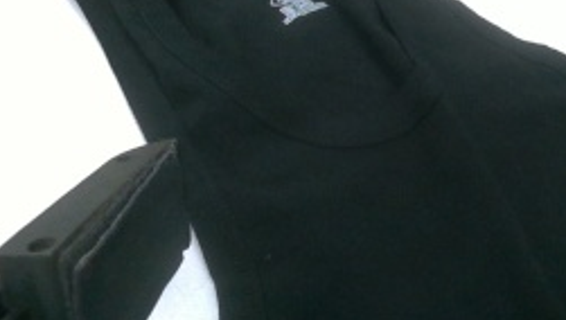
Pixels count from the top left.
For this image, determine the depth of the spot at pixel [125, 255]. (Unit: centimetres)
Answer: The estimated depth of the spot at pixel [125, 255] from the camera is 7.9 centimetres.
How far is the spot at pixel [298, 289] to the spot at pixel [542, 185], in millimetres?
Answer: The spot at pixel [298, 289] and the spot at pixel [542, 185] sit about 126 millimetres from each other.
